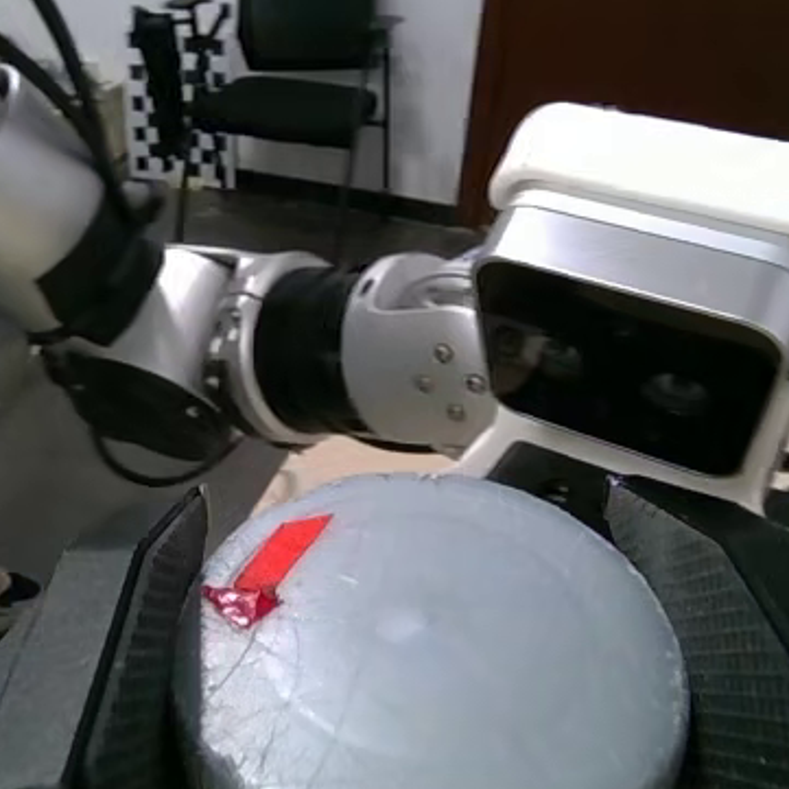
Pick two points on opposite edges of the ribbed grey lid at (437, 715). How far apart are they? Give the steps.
Real size ≈ 4.3 cm
Edge pixels: (175, 715), (687, 715)
Apparent size = 687 − 175 = 512 px
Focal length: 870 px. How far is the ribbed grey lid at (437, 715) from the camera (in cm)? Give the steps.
Distance = focal length × real size / apparent size = 870 × 4.3 / 512 = 7.3 cm
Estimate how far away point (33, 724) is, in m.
0.061
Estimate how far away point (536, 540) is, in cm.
8.4
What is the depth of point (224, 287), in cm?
29.5
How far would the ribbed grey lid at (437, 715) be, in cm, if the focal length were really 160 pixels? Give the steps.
Distance = focal length × real size / apparent size = 160 × 4.3 / 512 = 1.3 cm
